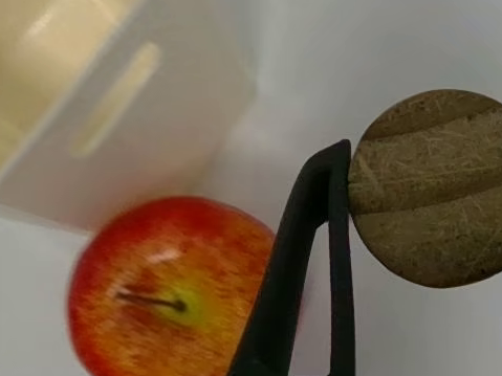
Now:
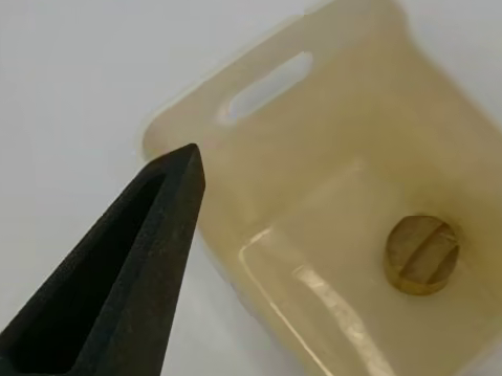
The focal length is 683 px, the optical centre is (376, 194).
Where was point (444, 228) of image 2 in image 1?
hidden
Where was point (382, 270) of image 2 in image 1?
hidden
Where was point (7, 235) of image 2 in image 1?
out of view
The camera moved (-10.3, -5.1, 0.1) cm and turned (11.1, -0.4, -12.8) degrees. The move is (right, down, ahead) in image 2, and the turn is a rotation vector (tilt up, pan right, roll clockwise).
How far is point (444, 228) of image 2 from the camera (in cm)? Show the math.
Match in image 1: hidden, so can't triangulate
Estimated depth ≈ 31.7 cm
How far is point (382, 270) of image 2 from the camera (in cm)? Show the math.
Match in image 1: hidden, so can't triangulate
Estimated depth ≈ 31.9 cm
